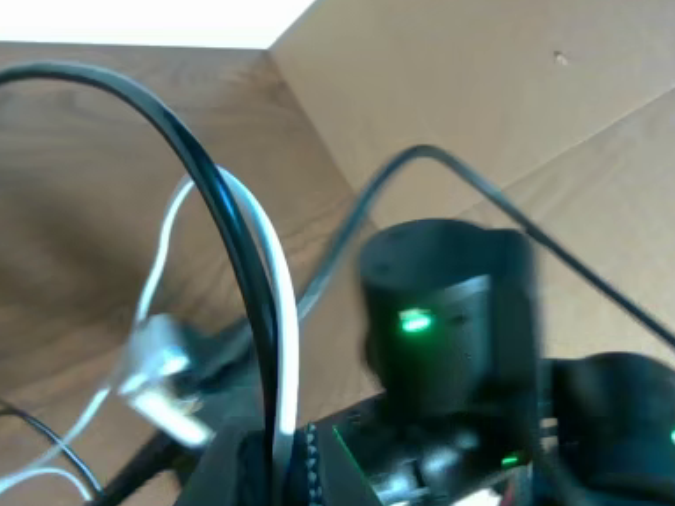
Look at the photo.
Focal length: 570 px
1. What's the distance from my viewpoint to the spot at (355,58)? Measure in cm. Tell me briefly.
It's about 91.6 cm away.
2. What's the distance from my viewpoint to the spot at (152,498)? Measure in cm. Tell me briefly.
It's about 45.6 cm away.
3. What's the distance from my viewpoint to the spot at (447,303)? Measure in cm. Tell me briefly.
It's about 20.9 cm away.
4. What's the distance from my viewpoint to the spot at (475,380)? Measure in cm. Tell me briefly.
It's about 22.6 cm away.
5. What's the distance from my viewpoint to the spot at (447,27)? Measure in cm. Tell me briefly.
It's about 84.2 cm away.
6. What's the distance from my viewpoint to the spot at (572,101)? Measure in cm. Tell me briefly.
It's about 80.3 cm away.
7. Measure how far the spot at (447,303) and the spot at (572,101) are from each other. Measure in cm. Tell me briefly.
About 69.2 cm apart.
